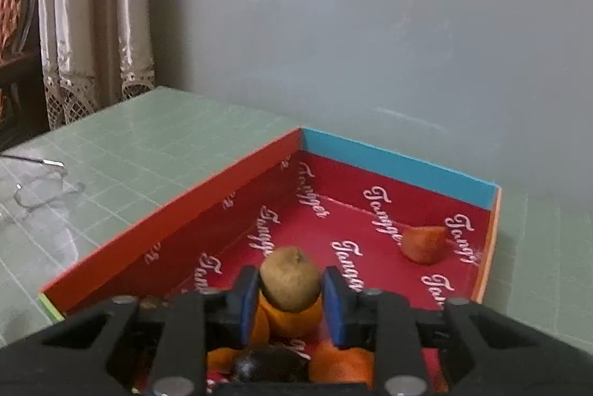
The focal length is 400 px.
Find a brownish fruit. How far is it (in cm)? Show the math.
Position in the image: (422, 245)
Endpoints: (423, 226), (423, 264)
Size in the image = 264 - 226 = 38 px
Real size: about 2.6 cm
Distance = focal length * real size / size in the image = 400 * 2.6 / 38 = 27.4 cm
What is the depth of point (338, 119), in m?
0.505
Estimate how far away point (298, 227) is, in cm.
29.4
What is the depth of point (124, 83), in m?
0.605
